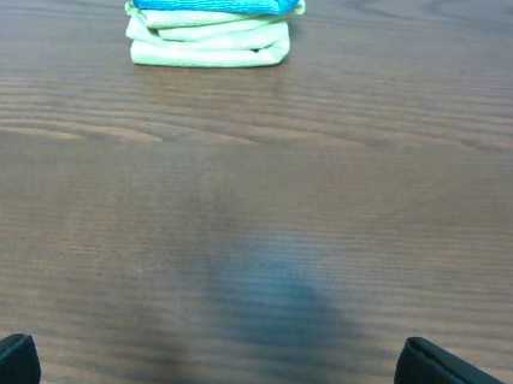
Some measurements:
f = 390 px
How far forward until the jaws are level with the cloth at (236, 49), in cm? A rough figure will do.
roughly 32 centimeters
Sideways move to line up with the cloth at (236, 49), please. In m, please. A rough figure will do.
0.02 meters to the right
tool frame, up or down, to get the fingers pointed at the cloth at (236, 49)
up
